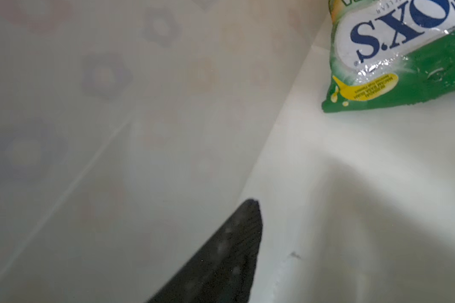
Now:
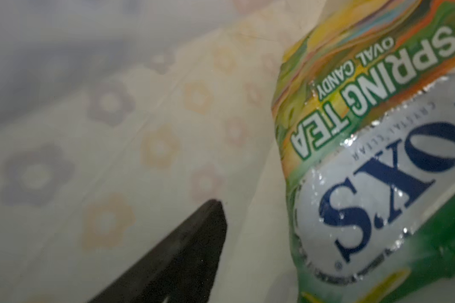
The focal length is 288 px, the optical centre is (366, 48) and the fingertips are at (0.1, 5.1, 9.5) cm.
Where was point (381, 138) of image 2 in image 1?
[395, 0]
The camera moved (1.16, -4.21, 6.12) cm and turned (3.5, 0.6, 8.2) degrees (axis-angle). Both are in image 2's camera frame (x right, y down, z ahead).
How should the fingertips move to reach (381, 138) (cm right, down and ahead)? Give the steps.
Same point in image 1: (395, 0)
Lens distortion: small, but non-square pixels can throw off triangulation
Depth by eye: about 10.5 cm
Right of the camera: about 0.5 cm
Down from the camera: about 3.1 cm
Offset = (right, down, depth) - fingertips = (0.5, 3.1, 10.5) - (0.1, 5.1, 9.5) = (0.4, -2.0, 1.0) cm
If I closed now, would that point be between the fingertips? no
